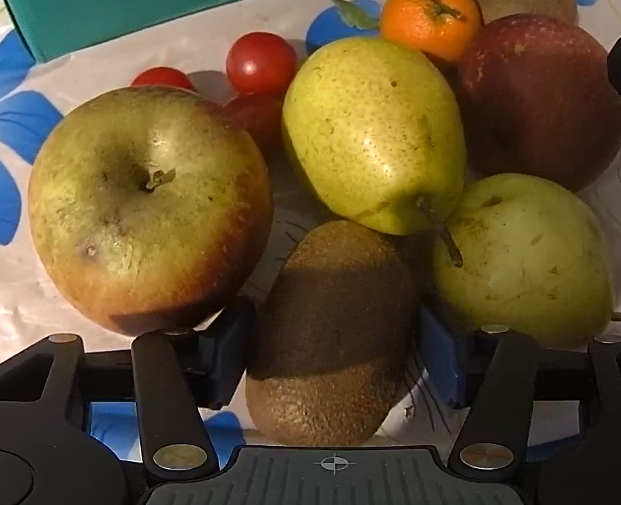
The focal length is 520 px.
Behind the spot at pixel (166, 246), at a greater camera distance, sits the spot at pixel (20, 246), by 0.046 meters.
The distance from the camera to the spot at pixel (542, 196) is 0.142 meters.
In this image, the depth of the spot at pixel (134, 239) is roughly 0.118 meters.
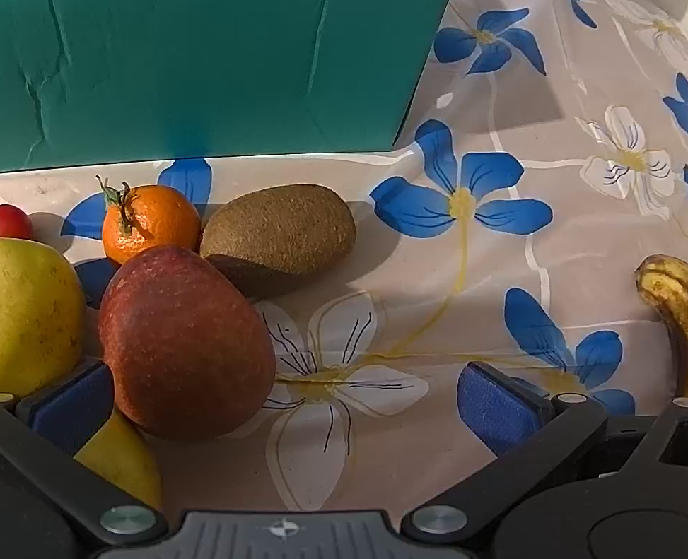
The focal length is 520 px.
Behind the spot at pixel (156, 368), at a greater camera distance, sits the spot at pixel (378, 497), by 0.050 meters.
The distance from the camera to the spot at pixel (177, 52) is 0.183 meters.
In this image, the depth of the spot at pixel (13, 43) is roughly 0.157 meters.
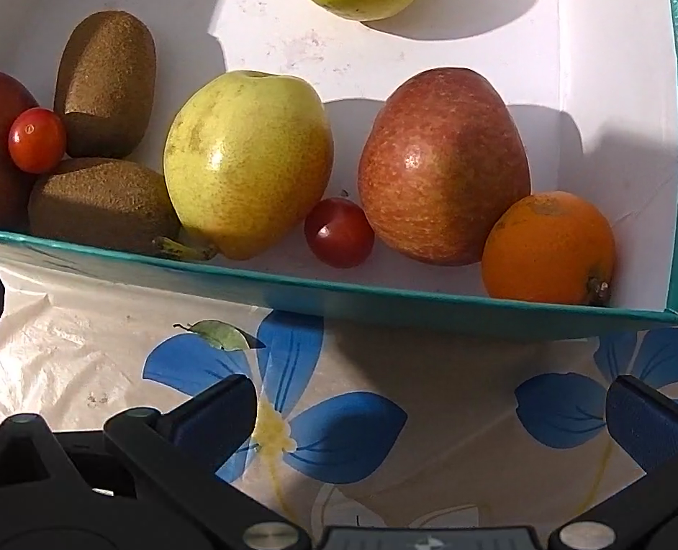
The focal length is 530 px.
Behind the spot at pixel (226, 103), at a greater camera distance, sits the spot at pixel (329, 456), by 0.039 meters.
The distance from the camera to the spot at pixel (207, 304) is 0.213 meters.
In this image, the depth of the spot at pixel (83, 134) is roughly 0.190 meters.
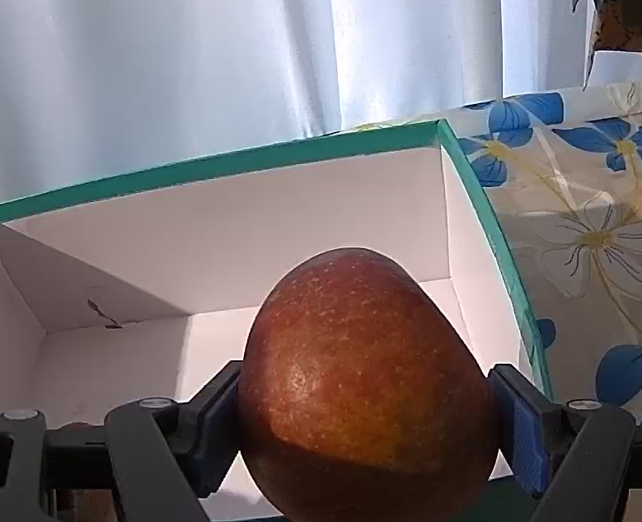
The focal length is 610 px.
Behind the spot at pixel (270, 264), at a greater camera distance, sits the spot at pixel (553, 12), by 0.137 meters.
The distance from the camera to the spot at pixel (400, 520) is 0.107 meters.
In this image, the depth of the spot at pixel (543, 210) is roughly 0.402 meters.
